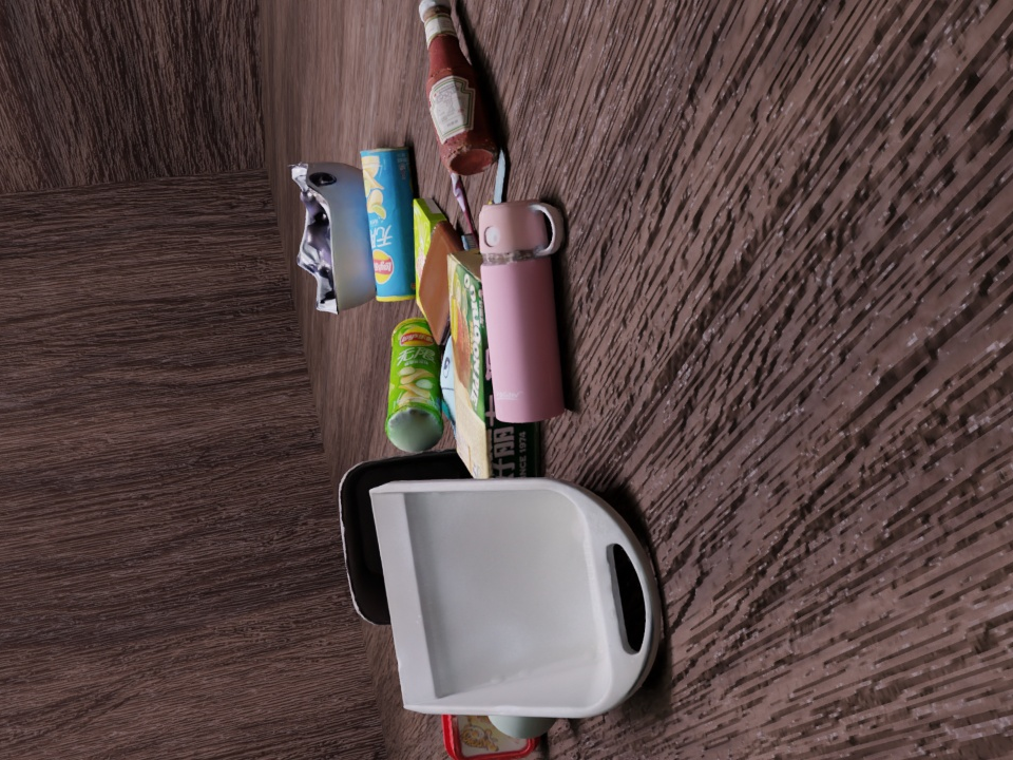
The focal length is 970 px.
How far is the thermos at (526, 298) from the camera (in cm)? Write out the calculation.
Edge pixels: (520, 200), (522, 423)
True size across the line of sight ≈ 20.2 cm
Apparent size = √((522 - 520)² + (423 - 200)²) = 223 px
Distance = focal length · true size / apparent size = 970 · 20.2 / 223 = 87.9 cm
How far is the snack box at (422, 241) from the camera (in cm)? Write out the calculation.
Edge pixels: (420, 198), (422, 311)
True size across the line of sight ≈ 15.0 cm
Apparent size = √((422 - 420)² + (311 - 198)²) = 113 px
Distance = focal length · true size / apparent size = 970 · 15.0 / 113 = 128.8 cm
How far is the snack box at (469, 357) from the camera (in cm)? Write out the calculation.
Edge pixels: (456, 252), (507, 477)
True size across the line of sight ≈ 24.1 cm
Apparent size = √((507 - 456)² + (477 - 252)²) = 231 px
Distance = focal length · true size / apparent size = 970 · 24.1 / 231 = 101.2 cm
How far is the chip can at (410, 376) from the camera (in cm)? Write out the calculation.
Edge pixels: (414, 317), (414, 453)
True size across the line of sight ≈ 17.5 cm
Apparent size = 453 - 317 = 136 px
Distance = focal length · true size / apparent size = 970 · 17.5 / 136 = 124.8 cm
